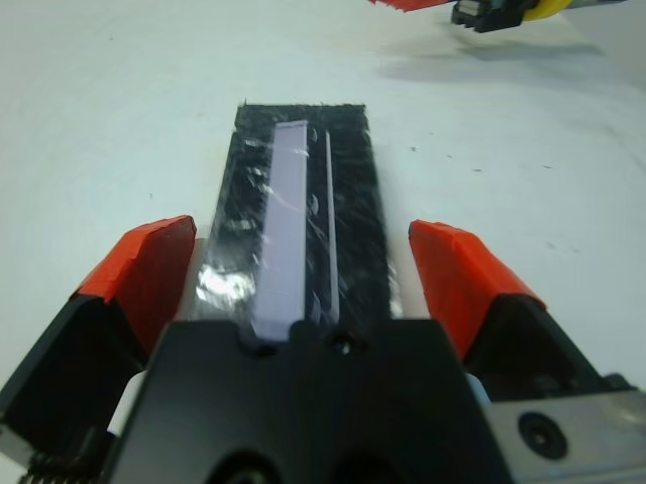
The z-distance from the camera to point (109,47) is 20.6 centimetres.
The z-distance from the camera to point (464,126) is 16.6 centimetres.
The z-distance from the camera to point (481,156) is 15.3 centimetres.
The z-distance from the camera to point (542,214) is 13.3 centimetres.
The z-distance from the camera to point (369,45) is 21.5 centimetres.
